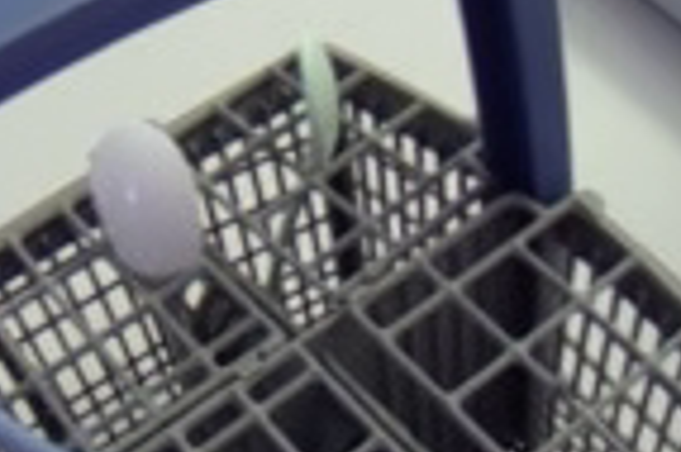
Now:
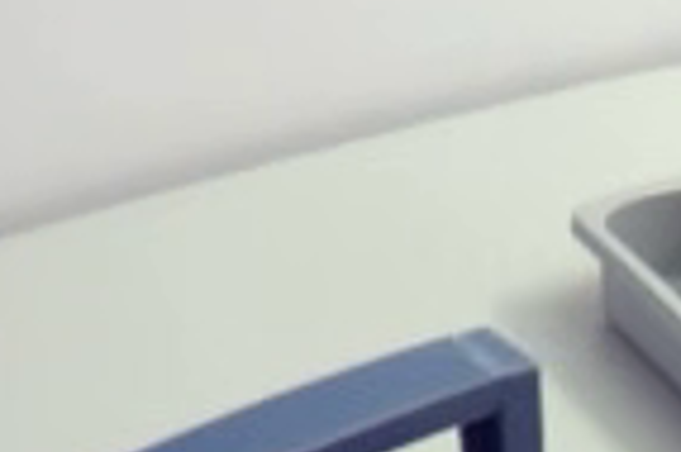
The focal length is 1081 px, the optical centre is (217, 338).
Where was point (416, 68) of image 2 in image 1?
out of view
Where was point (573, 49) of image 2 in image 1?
out of view
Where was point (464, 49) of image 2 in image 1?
out of view
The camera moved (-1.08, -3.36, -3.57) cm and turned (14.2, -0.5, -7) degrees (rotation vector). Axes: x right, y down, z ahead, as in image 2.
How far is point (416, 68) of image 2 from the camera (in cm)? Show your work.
Match in image 1: out of view, so can't triangulate
Estimated depth ≈ 70.9 cm
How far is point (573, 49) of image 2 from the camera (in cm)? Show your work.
Match in image 1: out of view, so can't triangulate
Estimated depth ≈ 74.2 cm
